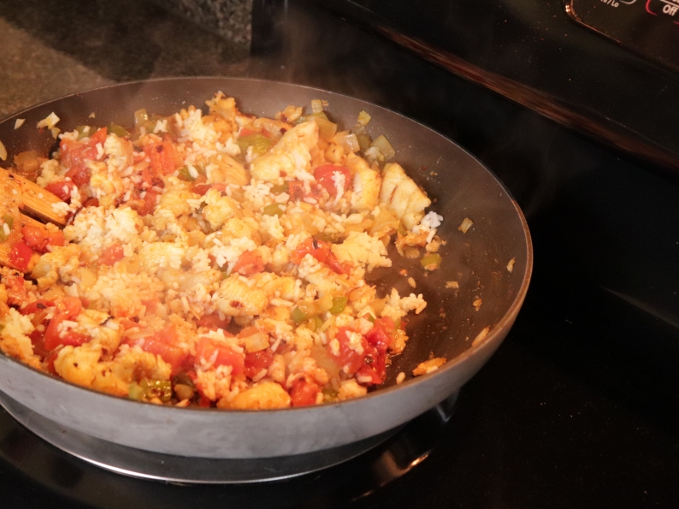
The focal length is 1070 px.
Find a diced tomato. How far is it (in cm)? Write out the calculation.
Pixel: (319, 255)
Edge pixels: (297, 245), (351, 267)
Size in the image = √((351 − 297)² + (267 − 245)²) = 58 px
Physical size ≈ 2.7 cm
Distance from the camera = focal length × physical size / size in the image = 1070 × 2.7 / 58 = 49.8 cm
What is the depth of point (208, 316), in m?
0.477
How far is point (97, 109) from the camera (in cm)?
54.0
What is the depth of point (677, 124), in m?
0.403
